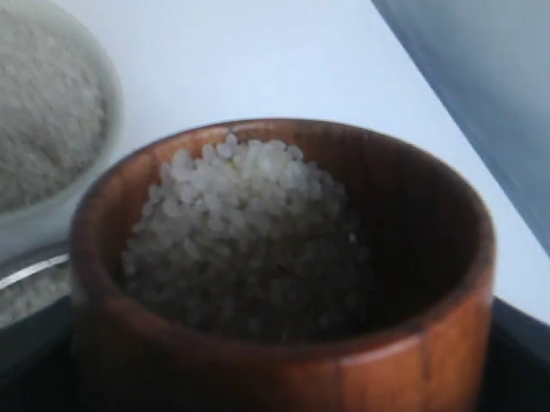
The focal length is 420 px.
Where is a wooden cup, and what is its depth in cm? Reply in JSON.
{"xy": [304, 375], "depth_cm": 5.2}
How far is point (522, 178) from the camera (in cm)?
42.5
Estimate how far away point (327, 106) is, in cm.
34.3
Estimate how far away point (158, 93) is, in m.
0.28
